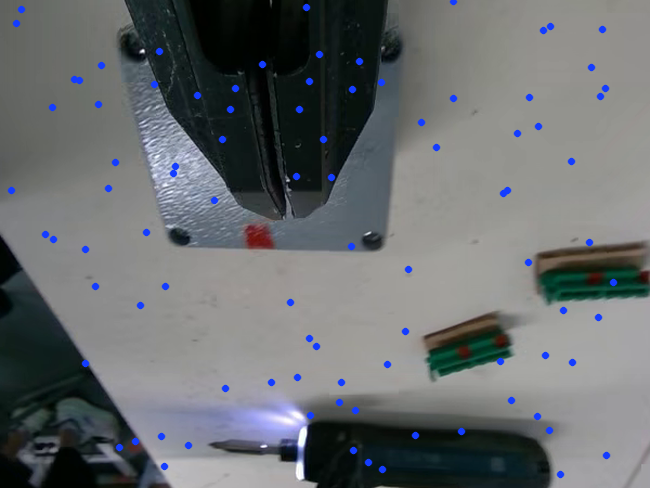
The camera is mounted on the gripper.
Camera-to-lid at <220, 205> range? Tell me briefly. Its depth is about 139 mm.
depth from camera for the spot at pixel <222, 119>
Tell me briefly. Close to 63 mm.
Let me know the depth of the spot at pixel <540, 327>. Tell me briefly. 248 mm, roughly.
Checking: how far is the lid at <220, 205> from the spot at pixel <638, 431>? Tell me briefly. Roughly 353 mm.
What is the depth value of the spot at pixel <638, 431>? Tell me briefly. The depth is 311 mm.
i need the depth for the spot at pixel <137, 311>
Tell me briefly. Depth: 255 mm.
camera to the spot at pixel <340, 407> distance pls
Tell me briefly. Depth: 307 mm.
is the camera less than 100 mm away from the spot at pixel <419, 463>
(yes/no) No
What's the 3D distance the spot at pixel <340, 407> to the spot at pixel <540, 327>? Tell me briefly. The distance is about 147 mm.
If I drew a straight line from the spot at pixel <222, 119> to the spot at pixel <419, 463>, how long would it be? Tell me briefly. I'd say 289 mm.
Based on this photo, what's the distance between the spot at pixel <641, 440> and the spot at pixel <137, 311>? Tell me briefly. Roughly 377 mm.
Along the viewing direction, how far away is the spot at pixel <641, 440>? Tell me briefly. Approximately 319 mm.
